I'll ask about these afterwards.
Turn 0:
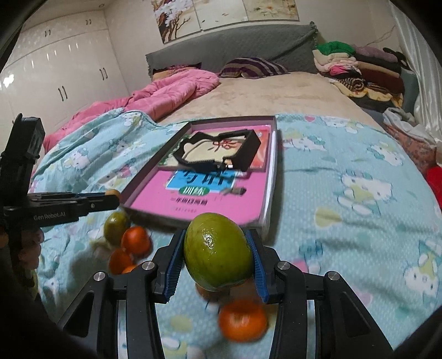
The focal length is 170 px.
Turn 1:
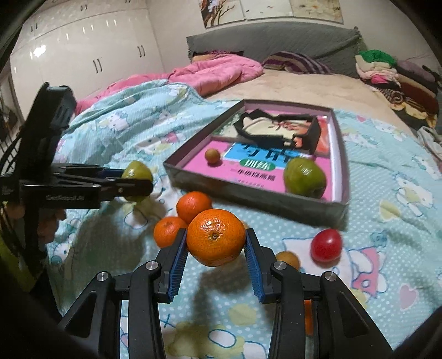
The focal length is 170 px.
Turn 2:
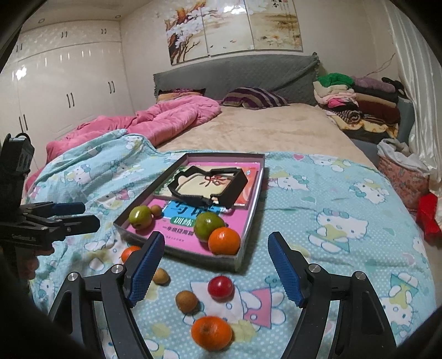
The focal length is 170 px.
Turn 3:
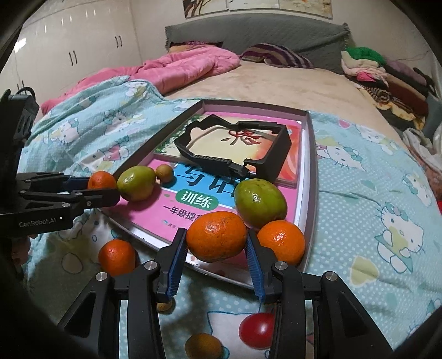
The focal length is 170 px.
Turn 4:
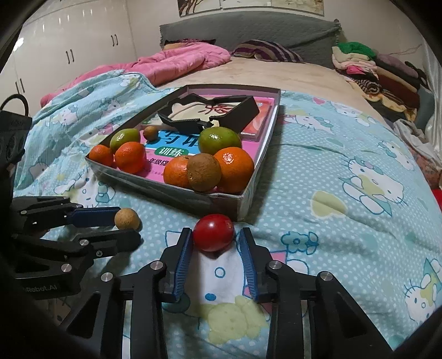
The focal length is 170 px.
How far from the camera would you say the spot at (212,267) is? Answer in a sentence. The z-distance from the camera to the spot at (212,267) is 10.8 cm.
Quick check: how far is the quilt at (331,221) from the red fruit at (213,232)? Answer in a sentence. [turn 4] The estimated distance from the red fruit at (213,232) to the quilt at (331,221) is 9.6 cm.
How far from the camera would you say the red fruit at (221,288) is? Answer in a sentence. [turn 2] The distance from the camera to the red fruit at (221,288) comes out to 16.1 cm.
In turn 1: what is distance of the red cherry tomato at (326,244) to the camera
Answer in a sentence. The distance between the lens and the red cherry tomato at (326,244) is 11.1 cm.
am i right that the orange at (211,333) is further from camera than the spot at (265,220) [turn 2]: no
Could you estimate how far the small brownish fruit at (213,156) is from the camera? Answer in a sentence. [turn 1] The camera is separated from the small brownish fruit at (213,156) by 23.9 cm.
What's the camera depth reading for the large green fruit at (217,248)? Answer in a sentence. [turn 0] Measured from the camera, the large green fruit at (217,248) is 8.5 cm away.
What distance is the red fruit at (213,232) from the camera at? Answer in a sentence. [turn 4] The estimated depth of the red fruit at (213,232) from the camera is 10.7 cm.
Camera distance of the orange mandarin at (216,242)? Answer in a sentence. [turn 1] From where the picture was taken, the orange mandarin at (216,242) is about 9.6 cm away.
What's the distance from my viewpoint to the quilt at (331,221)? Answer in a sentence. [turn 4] The quilt at (331,221) has a depth from the camera of 11.5 cm.
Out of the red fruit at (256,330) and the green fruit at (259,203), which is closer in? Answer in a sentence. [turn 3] Of the two, the red fruit at (256,330) and the green fruit at (259,203), the one nearest the camera is the red fruit.
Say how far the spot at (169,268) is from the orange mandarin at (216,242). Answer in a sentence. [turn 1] A straight line from the spot at (169,268) to the orange mandarin at (216,242) would be 3.2 cm long.
